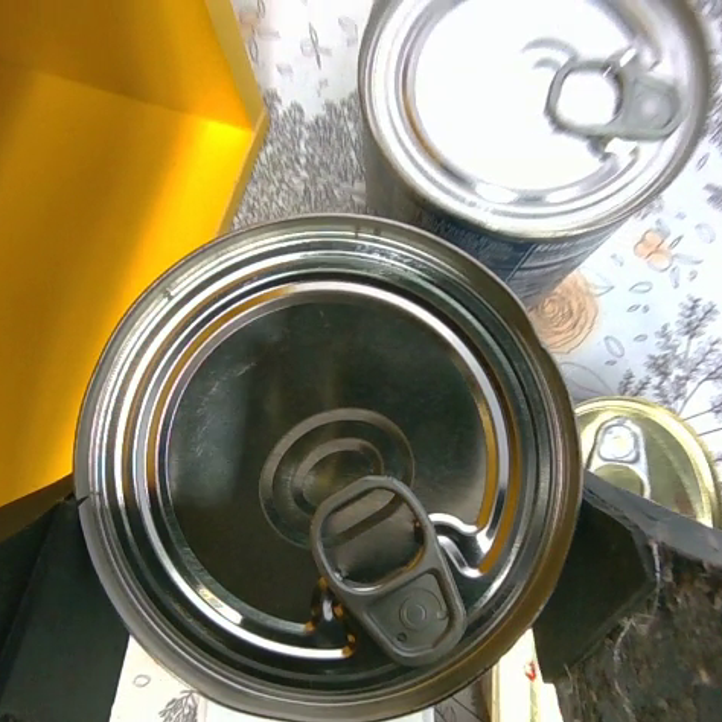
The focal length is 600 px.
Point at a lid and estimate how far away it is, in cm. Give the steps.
Position in the image: (538, 118)
Edges: (367, 118), (702, 118)
Apparent size = 702 - 367 = 335 px
True size ≈ 8.1 cm
Distance = focal length × true size / apparent size = 600 × 8.1 / 335 = 14.5 cm
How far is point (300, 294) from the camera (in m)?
0.101
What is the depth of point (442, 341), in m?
0.101
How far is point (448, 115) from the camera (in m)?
0.148
